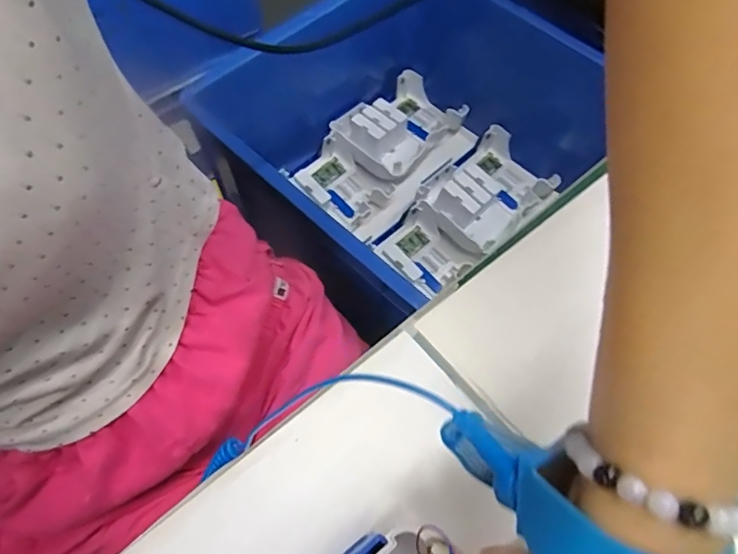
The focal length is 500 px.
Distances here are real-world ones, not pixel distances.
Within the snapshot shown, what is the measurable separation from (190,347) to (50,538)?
185mm

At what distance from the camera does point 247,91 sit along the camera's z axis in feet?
2.728

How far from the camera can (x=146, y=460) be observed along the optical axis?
0.346 metres

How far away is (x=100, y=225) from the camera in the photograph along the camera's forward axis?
0.247 metres

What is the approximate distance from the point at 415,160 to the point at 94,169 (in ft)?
1.989

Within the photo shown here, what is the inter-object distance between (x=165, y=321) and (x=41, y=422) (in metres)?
0.098

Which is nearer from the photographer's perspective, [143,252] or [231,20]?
[143,252]

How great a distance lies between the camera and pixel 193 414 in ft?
1.171

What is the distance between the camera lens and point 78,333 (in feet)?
0.945

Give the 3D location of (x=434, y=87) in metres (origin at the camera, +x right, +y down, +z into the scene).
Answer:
(0.109, -0.321, 0.873)

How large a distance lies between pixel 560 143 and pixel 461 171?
0.177 meters

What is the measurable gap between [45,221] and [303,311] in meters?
0.261

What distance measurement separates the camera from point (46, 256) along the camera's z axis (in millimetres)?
222

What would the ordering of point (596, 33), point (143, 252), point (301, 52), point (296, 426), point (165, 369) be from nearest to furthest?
point (296, 426) → point (143, 252) → point (165, 369) → point (596, 33) → point (301, 52)

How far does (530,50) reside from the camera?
2.324 feet

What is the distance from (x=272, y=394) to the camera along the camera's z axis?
1.380 feet

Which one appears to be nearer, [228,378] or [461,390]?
[461,390]

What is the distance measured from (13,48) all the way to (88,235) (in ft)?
0.304

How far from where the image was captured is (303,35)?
2.733ft

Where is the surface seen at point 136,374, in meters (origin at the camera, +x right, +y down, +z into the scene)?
(-0.156, 0.065, 0.331)

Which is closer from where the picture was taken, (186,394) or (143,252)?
(143,252)

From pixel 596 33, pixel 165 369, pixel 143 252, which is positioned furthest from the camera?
pixel 596 33

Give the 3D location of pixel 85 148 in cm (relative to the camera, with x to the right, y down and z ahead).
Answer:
(-11.7, -5.3, 20.8)
